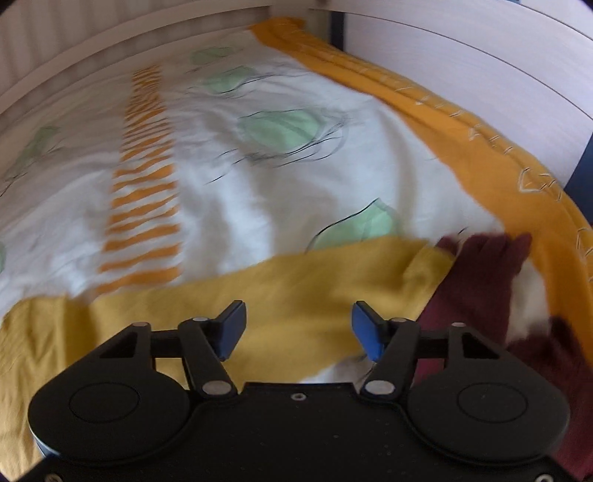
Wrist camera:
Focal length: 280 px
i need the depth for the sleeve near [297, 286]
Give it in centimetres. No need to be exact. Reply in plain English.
The estimated depth of the sleeve near [297, 286] from the camera is 20 cm.

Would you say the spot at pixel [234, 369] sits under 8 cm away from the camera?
No.

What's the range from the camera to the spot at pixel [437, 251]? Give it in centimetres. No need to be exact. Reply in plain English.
The distance from the camera to the spot at pixel [437, 251] is 21 cm.

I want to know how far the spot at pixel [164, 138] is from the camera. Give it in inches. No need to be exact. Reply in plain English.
The spot at pixel [164, 138] lies at roughly 15 in from the camera.

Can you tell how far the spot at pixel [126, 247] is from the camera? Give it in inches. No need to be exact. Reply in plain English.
From the viewpoint of this photo, the spot at pixel [126, 247] is 10 in away.

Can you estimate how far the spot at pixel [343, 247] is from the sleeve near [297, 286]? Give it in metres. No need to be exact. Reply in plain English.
The spot at pixel [343, 247] lies at a distance from the sleeve near [297, 286] of about 0.06 m.

